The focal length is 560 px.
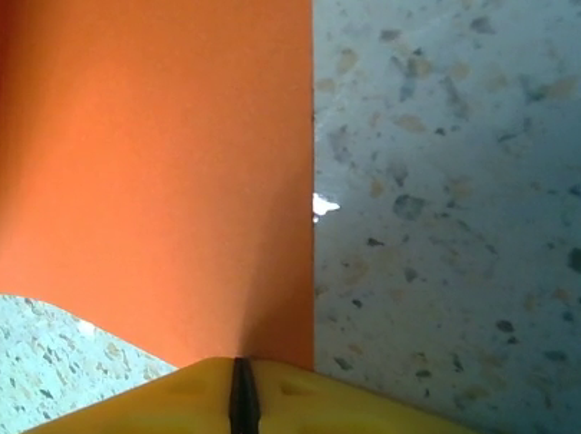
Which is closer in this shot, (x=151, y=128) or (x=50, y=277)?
(x=151, y=128)

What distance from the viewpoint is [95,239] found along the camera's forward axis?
0.104 m

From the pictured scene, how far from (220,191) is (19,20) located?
4.8 cm

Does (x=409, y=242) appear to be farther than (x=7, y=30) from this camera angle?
No

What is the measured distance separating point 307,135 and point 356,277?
2.0cm

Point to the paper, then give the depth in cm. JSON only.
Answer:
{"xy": [134, 115], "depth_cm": 8.5}

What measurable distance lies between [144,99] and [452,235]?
0.048m

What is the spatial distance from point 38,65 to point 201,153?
0.124 ft

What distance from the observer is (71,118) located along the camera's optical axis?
0.307 feet

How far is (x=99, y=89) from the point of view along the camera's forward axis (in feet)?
0.284

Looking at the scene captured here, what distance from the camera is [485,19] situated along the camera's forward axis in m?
0.055

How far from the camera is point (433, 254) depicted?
6.8 cm

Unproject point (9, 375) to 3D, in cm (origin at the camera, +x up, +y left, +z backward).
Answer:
(-4.6, 8.0, -15.6)

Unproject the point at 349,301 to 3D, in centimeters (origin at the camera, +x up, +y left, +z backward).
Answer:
(-1.1, -0.8, -7.7)

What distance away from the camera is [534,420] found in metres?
0.069

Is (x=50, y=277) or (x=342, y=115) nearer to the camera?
(x=342, y=115)

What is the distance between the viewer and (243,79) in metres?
0.072

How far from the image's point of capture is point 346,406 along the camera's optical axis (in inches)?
2.92
